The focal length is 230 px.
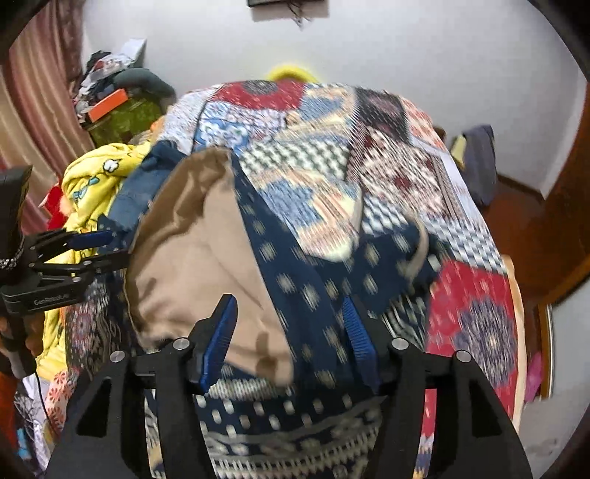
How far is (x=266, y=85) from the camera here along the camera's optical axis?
0.53 meters

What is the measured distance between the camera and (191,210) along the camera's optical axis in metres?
0.26

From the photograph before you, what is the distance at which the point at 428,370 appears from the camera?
0.197 ft

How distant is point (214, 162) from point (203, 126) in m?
0.29

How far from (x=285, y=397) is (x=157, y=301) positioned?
0.15 meters

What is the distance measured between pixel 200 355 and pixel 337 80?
4.486ft

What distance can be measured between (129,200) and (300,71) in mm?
1138

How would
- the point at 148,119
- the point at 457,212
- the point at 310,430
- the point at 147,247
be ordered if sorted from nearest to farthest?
1. the point at 310,430
2. the point at 147,247
3. the point at 457,212
4. the point at 148,119

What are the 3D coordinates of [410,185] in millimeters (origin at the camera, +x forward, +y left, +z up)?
(365, -227, 108)

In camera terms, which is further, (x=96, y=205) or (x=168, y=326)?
(x=96, y=205)

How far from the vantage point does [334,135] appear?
38.6cm

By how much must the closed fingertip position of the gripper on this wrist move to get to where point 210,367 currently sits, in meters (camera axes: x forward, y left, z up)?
(-0.061, 0.028, -0.007)

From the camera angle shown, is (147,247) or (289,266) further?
(147,247)

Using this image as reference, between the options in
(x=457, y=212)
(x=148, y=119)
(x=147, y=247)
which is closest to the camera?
(x=147, y=247)

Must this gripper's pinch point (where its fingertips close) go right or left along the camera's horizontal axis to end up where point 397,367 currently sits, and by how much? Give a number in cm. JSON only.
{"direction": "right", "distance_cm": 3.6}

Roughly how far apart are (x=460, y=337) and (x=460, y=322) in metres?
0.02

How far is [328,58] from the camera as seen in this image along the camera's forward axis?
2.970 feet

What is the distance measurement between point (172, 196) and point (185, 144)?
0.29 metres

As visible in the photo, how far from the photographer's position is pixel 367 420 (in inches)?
5.41

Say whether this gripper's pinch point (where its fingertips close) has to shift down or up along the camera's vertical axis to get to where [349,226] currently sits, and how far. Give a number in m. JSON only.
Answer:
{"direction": "up", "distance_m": 0.057}

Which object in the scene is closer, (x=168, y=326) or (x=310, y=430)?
(x=310, y=430)

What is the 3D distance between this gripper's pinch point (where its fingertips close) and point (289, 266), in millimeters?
36

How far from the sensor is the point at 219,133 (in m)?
0.46

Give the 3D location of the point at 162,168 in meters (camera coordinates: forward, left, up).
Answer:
(0.418, 0.270, 0.162)

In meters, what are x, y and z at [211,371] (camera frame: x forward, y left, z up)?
(0.068, 0.027, -0.045)

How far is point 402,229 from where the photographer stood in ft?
0.53

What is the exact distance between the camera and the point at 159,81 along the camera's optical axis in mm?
1037
